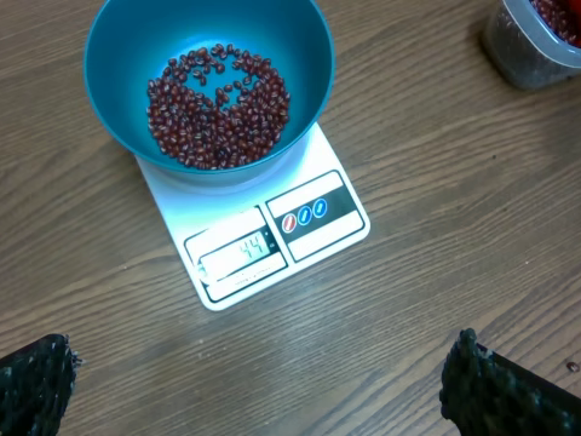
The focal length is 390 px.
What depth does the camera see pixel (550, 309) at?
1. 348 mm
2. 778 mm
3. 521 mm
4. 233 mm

1. 348 mm

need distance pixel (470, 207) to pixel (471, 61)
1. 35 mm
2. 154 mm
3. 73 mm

2. 154 mm

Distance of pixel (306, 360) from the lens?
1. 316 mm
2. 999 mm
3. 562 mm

1. 316 mm

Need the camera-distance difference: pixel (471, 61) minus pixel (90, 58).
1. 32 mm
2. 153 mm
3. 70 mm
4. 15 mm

2. 153 mm

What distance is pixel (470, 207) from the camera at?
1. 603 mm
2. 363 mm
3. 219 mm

2. 363 mm

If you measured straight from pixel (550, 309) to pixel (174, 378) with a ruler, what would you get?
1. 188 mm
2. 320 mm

2. 320 mm

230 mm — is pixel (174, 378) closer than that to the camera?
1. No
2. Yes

1. No

